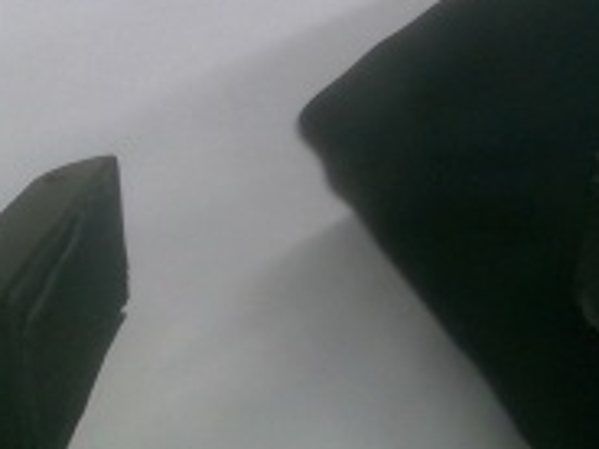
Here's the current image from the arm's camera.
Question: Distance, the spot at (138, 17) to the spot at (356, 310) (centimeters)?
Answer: Approximately 11.2 centimeters.

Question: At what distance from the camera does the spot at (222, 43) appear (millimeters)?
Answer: Looks like 215 millimeters.

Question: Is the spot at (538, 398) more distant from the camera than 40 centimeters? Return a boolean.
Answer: False

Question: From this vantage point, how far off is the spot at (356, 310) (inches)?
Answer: About 7.3 inches.

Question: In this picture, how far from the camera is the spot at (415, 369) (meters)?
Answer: That's 0.180 meters.

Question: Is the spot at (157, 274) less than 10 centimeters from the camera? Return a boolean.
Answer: False

